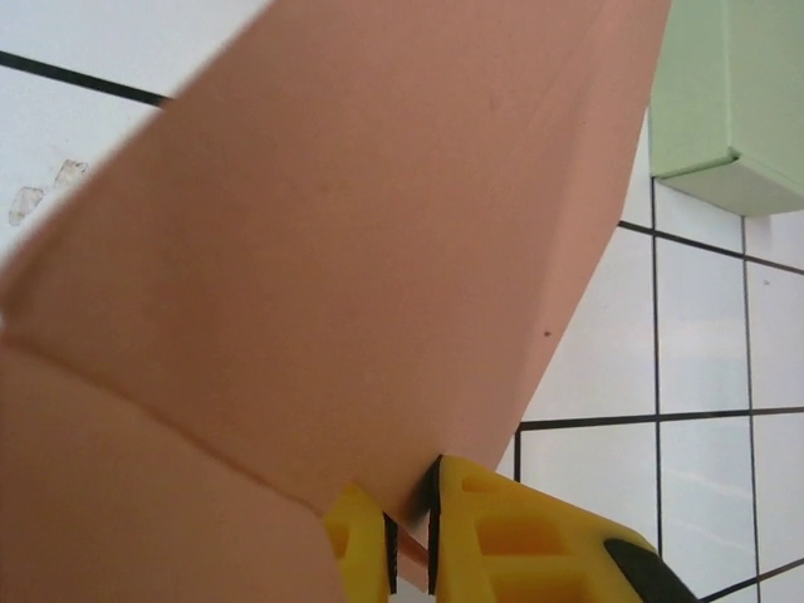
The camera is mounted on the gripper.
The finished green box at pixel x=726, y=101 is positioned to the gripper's right.
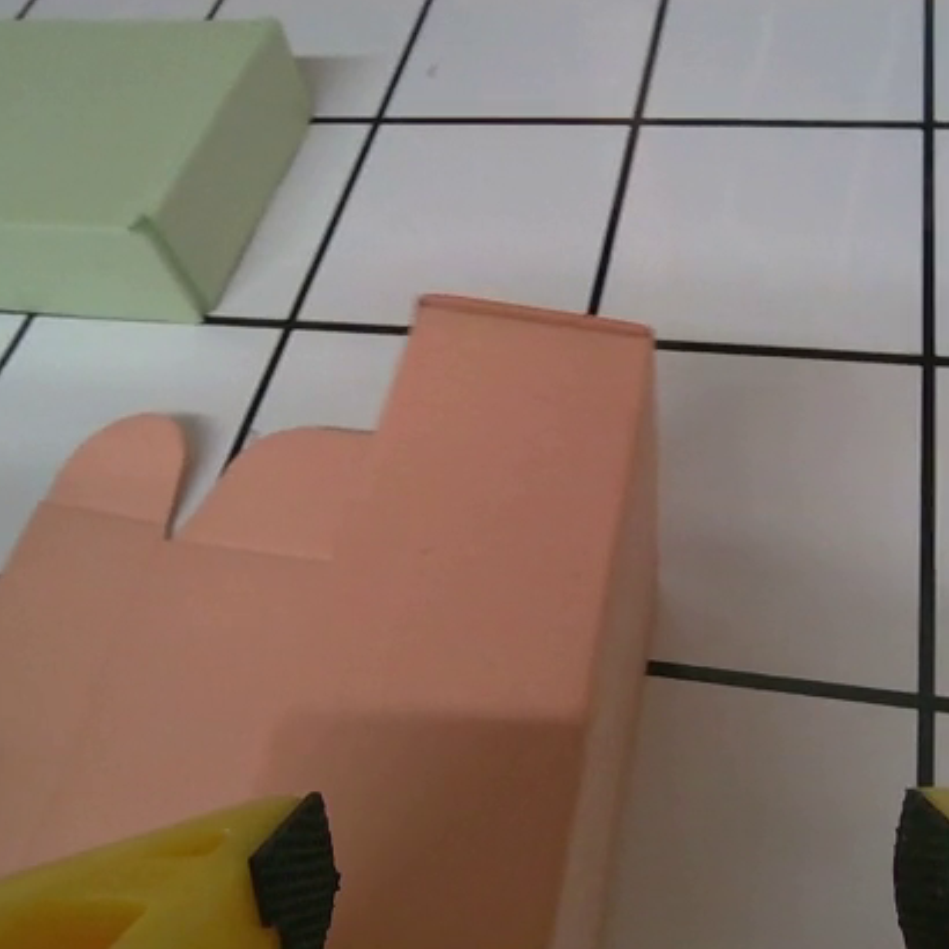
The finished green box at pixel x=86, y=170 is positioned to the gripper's left.
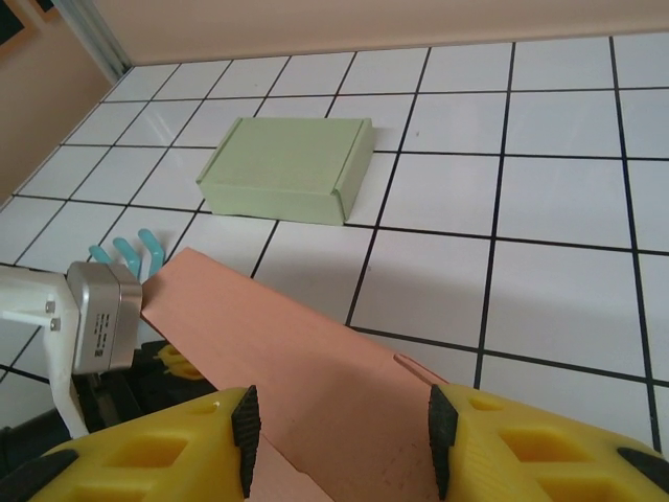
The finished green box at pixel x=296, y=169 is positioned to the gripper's left.
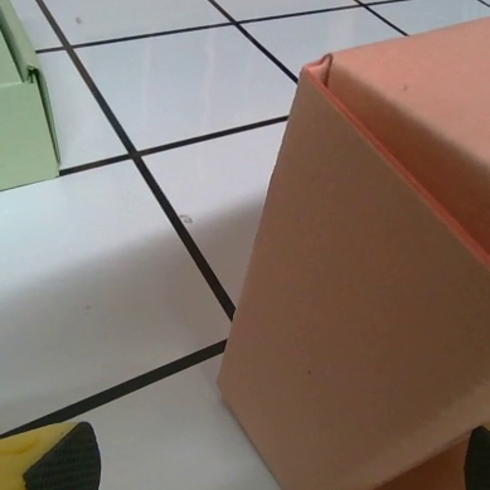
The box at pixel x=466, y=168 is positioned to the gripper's right.
